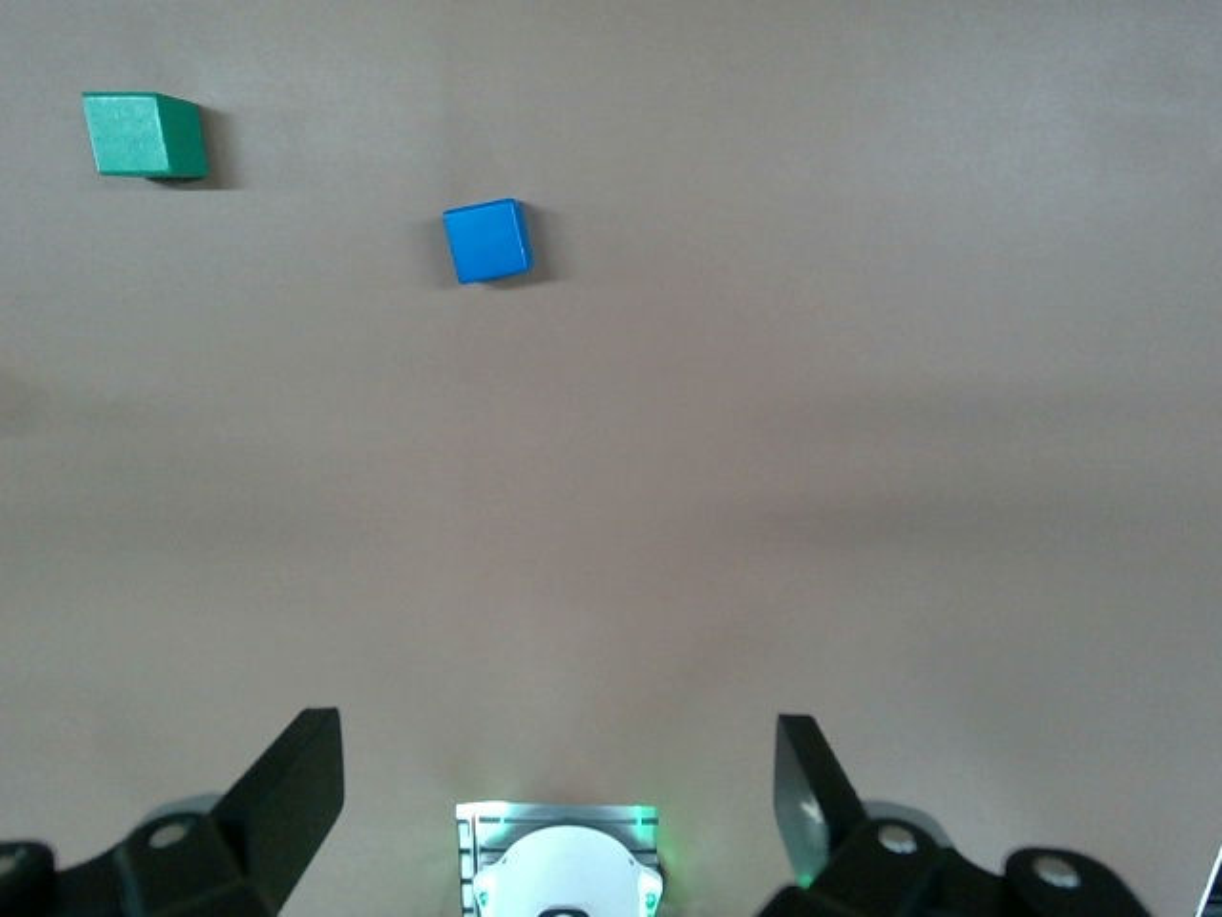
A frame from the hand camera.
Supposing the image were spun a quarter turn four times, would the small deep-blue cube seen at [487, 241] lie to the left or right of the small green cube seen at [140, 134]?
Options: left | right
right
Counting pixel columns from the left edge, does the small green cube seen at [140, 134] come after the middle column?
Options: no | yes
no
